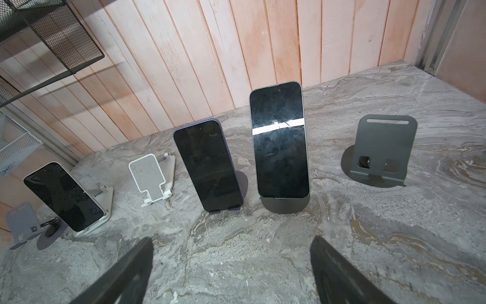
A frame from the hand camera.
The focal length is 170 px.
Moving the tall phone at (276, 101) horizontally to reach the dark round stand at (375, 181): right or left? right
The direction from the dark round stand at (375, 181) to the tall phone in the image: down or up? up
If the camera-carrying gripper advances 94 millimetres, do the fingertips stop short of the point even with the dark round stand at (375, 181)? Yes.
